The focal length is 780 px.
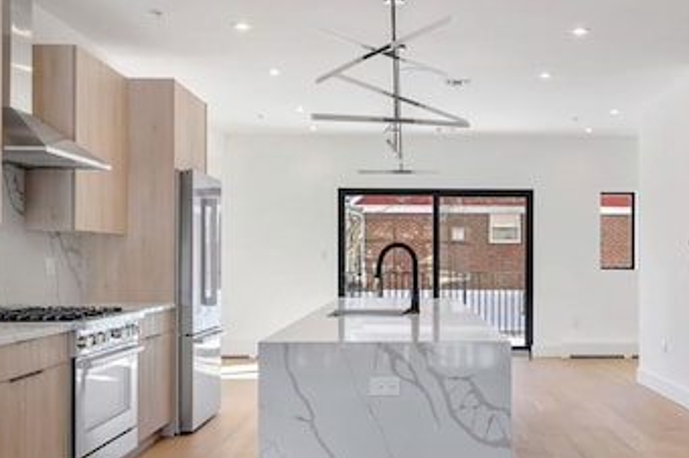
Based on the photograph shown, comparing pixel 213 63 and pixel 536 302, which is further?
pixel 536 302

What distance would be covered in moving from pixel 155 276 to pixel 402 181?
174 inches

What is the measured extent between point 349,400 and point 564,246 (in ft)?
23.0

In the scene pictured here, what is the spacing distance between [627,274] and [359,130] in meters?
3.77

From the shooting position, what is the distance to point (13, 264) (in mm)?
4896

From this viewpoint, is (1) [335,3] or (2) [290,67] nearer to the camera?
(1) [335,3]

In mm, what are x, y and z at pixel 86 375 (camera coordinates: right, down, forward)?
(-1295, 755, 4168)

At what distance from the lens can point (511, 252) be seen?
9.52 metres

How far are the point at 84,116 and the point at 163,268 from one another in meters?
1.21

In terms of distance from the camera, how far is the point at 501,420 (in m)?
2.87

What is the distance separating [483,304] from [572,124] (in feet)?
8.19

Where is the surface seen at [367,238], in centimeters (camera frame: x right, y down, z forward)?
(31, 12, 973)

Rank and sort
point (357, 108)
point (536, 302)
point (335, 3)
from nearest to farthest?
point (335, 3), point (357, 108), point (536, 302)

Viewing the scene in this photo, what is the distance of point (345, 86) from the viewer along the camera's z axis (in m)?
6.97

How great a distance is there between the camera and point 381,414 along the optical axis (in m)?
2.92

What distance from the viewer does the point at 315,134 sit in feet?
31.8

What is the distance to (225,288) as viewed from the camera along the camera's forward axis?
9.74 m

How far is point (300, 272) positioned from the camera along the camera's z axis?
9640mm

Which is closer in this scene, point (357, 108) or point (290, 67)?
point (290, 67)

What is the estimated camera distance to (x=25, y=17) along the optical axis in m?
4.57

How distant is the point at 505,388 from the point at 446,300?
2.19m

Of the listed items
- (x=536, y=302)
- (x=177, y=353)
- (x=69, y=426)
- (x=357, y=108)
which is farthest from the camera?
(x=536, y=302)

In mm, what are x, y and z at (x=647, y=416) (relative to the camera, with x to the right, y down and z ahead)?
(2362, 1468, 5739)
